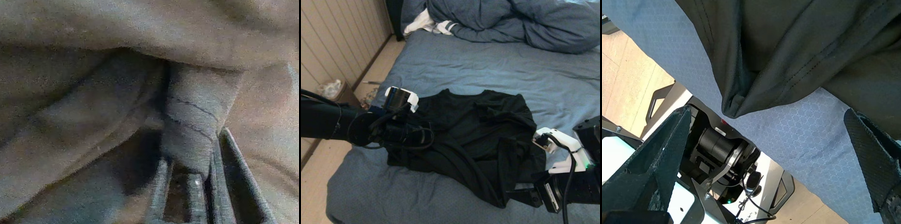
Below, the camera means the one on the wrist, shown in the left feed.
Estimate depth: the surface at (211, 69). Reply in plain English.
Its depth is about 11.9 centimeters.

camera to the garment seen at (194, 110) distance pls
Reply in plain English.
Approximately 11.2 centimeters.

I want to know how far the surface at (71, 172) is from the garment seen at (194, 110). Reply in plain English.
I'd say 5.3 centimeters.

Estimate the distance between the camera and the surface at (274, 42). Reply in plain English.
The camera is 11.5 centimeters from the surface at (274, 42).

